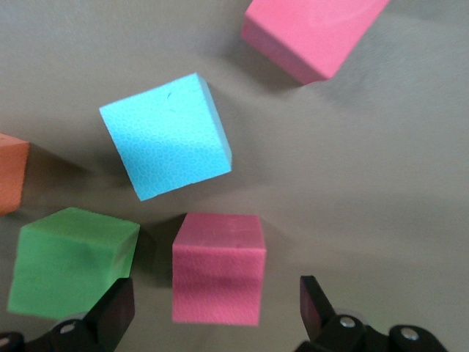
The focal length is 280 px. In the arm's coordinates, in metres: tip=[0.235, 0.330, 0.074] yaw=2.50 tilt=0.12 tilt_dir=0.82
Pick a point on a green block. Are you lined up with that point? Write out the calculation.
Green block: pixel (75, 251)
Going straight down, the gripper lands at: (219, 264)
Gap right in the image ≈ -0.093 m
Gap up in the image ≈ 0.009 m
Image right, in the arm's axes = (cos(yaw), sin(yaw)) = (cos(2.50), sin(2.50)) = (-0.801, 0.598)
Image up, in the arm's axes = (-sin(yaw), cos(yaw)) = (-0.598, -0.801)
Move = gap right × image right + gap up × image up = -0.093 × (-0.801, 0.598) + 0.009 × (-0.598, -0.801) = (0.069, -0.063) m
Target = tip + move = (0.235, 0.330) + (0.069, -0.063) = (0.304, 0.267) m
Distance to move = √(0.069² + (-0.063)²) = 0.093 m
Lined up (within 0.02 m)? 0.093 ≥ 0.02, so no
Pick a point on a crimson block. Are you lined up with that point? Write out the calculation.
Crimson block: pixel (308, 37)
Going straight down, the gripper lands at: (219, 264)
Gap right in the image ≈ 0.052 m
Gap up in the image ≈ 0.134 m
Image right, in the arm's axes = (cos(yaw), sin(yaw)) = (cos(2.50), sin(2.50)) = (-0.801, 0.598)
Image up, in the arm's axes = (-sin(yaw), cos(yaw)) = (-0.598, -0.801)
Move = gap right × image right + gap up × image up = 0.052 × (-0.801, 0.598) + 0.134 × (-0.598, -0.801) = (-0.122, -0.076) m
Target = tip + move = (0.235, 0.330) + (-0.122, -0.076) = (0.113, 0.254) m
Distance to move = √((-0.122)² + (-0.076)²) = 0.144 m
Lined up (within 0.02 m)? 0.144 ≥ 0.02, so no
